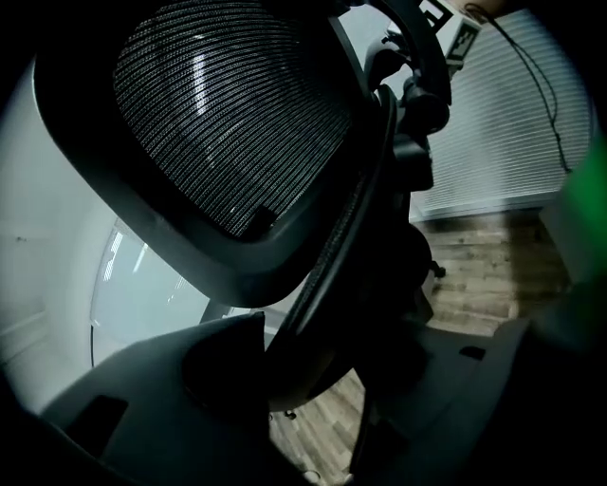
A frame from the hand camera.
Question: Could you check which is nearer to the camera, pixel x=282, y=307 or pixel x=434, y=209?
Answer: pixel x=434, y=209

Question: How far is pixel x=183, y=311 from me, looking through this camera, in meters? Roughly is fine.
Answer: 1.19

Question: Please give distance of pixel x=282, y=307 from pixel x=183, y=311. Report lengths in meters. Roughly is fine.
Answer: 1.14

